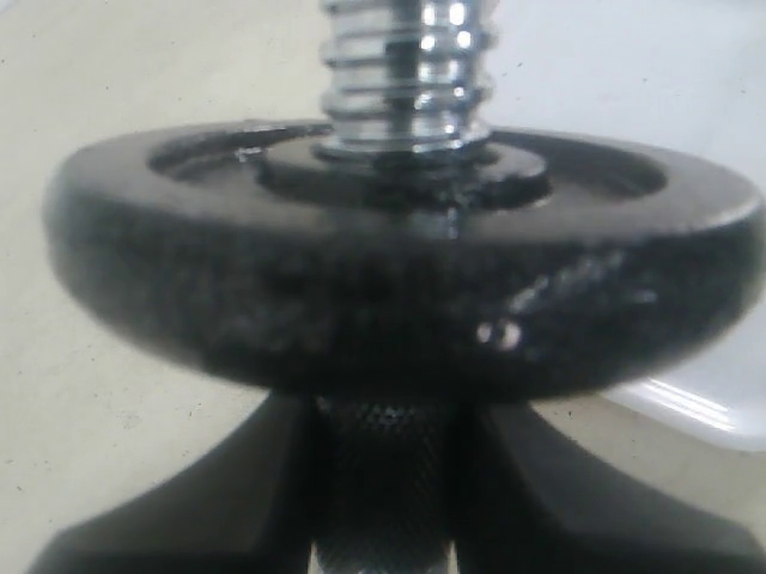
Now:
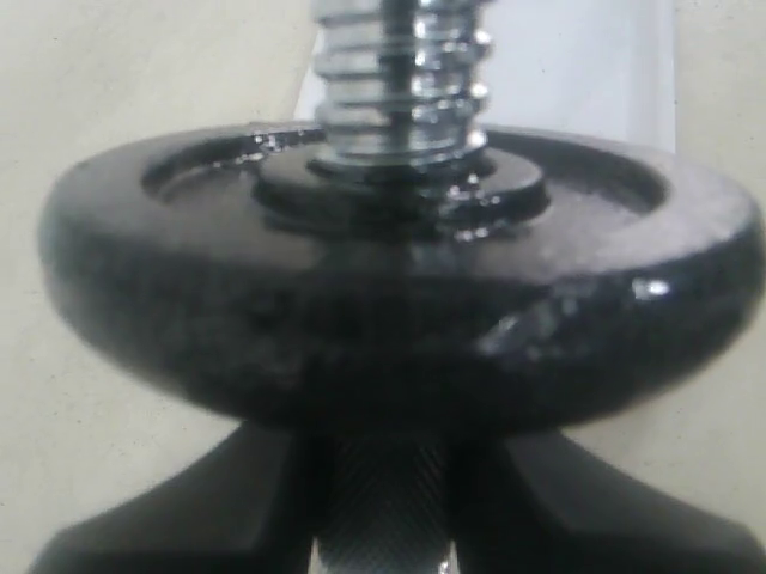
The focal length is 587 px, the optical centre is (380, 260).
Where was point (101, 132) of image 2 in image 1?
[267, 31]
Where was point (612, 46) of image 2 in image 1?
out of view
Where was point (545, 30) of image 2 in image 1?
[763, 44]
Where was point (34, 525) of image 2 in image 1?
[126, 384]
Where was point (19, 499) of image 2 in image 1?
[118, 356]
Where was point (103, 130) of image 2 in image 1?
[269, 31]
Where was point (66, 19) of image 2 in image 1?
out of view
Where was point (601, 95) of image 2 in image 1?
out of view
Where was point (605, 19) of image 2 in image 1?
out of view
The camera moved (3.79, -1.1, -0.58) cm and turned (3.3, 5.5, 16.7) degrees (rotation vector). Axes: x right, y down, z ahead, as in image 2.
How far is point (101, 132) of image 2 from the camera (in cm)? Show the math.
Match in image 1: (267, 31)
Lens distortion: small
With the camera's turn undone = (267, 31) rotated by (-3.3, -5.5, -16.7) degrees = (153, 113)
Parallax in x = 153 − 101 = 52 px
Pixels from centre = 153 − 380 = -227 px
Depth = (focal length × move right − pixels from centre × move ahead) / parallax = (587 × 3.79 − (-227) × (-0.58)) / 52 = (2224.73 − 131.66) / 52 = 2093.07 / 52 = 40.3 cm
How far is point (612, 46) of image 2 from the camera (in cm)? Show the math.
Match in image 1: out of view, so can't triangulate
Depth ≈ 32.6 cm
